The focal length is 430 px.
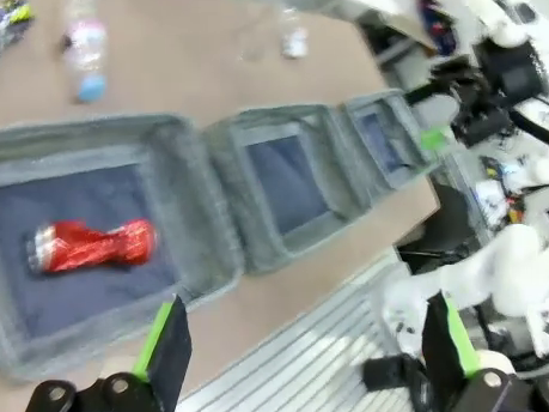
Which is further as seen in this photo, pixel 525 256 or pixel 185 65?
pixel 525 256

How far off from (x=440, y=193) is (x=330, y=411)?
4.123 feet

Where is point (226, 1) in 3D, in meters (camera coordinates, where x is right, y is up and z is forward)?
(-0.098, 0.409, 0.803)

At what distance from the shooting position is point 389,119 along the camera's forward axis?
3.458 feet

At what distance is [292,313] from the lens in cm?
65.3

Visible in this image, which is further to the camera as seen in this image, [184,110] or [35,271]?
[184,110]

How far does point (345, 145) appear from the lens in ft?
2.57

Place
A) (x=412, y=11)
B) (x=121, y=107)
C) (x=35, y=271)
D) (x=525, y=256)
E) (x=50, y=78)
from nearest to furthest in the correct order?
(x=35, y=271)
(x=50, y=78)
(x=121, y=107)
(x=525, y=256)
(x=412, y=11)

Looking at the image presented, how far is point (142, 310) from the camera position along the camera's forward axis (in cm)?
47.6

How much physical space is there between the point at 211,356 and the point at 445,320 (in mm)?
456

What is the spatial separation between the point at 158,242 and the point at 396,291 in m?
0.72

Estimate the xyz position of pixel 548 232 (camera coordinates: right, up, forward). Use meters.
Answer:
(1.864, -0.195, 2.552)

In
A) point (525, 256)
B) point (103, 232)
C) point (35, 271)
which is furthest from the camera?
point (525, 256)

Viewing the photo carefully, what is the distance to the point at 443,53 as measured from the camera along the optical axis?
2581 millimetres

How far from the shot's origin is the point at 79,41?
0.48 m

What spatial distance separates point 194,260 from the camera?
53.9 centimetres

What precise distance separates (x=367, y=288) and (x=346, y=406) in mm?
307

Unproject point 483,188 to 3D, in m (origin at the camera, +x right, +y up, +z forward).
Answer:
(1.010, 0.079, 1.931)

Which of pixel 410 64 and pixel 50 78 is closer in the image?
pixel 50 78

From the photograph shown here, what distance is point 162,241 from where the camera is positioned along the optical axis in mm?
527

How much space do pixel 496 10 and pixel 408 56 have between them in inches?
138.46

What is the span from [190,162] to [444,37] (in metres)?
2.58

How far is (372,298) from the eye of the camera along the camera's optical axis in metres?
1.05
